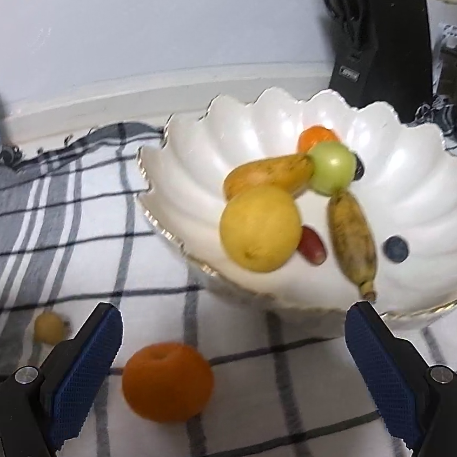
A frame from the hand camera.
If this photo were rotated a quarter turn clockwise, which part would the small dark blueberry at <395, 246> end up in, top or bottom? bottom
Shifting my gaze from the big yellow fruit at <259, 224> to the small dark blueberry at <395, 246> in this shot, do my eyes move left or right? right
